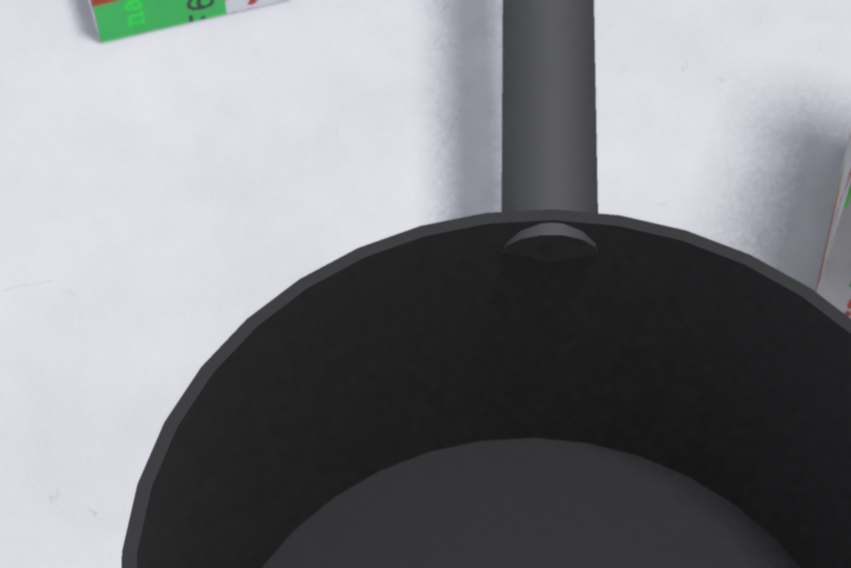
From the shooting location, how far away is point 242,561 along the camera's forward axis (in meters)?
0.431

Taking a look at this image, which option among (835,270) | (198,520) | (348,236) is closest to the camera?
(198,520)

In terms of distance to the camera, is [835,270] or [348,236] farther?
[348,236]

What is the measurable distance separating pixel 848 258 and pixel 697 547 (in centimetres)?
8.7

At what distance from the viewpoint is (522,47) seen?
414 mm

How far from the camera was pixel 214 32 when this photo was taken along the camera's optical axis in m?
0.553

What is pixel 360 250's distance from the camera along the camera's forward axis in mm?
388

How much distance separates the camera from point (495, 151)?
0.526 meters

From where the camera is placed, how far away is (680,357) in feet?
1.386

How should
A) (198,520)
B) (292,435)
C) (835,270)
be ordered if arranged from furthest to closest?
(835,270) → (292,435) → (198,520)

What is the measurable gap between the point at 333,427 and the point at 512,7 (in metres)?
0.109

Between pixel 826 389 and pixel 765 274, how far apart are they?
0.102 feet

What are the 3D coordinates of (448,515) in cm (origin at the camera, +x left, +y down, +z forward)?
(-0.6, 5.8, 45.4)

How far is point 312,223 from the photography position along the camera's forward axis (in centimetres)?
51.1

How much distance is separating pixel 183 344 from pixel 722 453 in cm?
14.9

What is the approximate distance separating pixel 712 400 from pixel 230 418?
0.118 m

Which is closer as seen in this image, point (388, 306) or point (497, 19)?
point (388, 306)

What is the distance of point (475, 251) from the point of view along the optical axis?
400 millimetres

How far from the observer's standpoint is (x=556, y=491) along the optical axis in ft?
1.501

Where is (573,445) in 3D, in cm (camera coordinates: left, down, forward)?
(-3.8, 4.2, 46.5)

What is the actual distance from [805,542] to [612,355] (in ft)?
0.218

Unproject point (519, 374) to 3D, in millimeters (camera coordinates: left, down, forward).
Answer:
(-23, 22, 442)
